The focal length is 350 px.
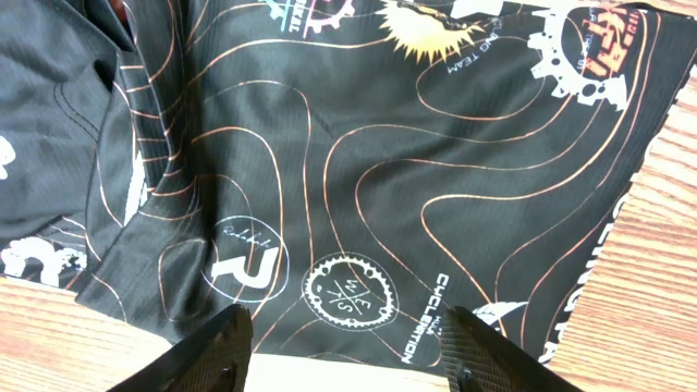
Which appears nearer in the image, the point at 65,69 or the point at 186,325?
the point at 65,69

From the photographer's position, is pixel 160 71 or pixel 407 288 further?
pixel 407 288

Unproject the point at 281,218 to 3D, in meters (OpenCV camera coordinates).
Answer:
(-0.029, 0.011, 0.160)

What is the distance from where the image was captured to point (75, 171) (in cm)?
15.0

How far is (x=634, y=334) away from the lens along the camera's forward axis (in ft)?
0.581

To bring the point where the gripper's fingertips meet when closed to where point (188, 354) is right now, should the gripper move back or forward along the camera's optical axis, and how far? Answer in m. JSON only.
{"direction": "back", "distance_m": 0.030}

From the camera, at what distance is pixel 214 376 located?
0.071m

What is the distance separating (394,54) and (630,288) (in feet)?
0.518

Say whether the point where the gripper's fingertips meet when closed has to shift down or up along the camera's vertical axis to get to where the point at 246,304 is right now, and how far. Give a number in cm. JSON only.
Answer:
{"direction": "down", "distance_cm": 2.0}

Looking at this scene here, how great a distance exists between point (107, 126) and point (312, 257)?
102mm

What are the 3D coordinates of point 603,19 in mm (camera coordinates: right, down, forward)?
(91, -62, 123)

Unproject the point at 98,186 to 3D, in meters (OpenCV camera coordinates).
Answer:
(-0.105, -0.003, 0.150)

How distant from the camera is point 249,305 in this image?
0.176 m

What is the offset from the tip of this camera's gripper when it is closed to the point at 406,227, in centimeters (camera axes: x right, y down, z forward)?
(2.6, -2.1, 5.4)

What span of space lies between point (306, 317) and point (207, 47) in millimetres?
130

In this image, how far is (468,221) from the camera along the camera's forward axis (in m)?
0.142

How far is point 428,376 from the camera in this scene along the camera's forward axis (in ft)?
0.667

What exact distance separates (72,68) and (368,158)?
13.1 cm

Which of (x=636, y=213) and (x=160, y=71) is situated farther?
(x=636, y=213)

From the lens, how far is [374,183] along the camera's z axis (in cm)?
14.7

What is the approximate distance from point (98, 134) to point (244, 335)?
115 mm

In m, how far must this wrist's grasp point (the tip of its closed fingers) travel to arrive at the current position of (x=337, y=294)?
0.073

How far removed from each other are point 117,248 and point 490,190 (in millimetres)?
159

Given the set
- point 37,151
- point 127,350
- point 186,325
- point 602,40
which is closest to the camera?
point 602,40

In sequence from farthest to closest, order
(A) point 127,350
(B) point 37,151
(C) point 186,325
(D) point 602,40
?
(A) point 127,350 > (C) point 186,325 > (B) point 37,151 > (D) point 602,40

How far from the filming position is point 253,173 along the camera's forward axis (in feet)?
0.514

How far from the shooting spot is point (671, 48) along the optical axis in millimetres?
122
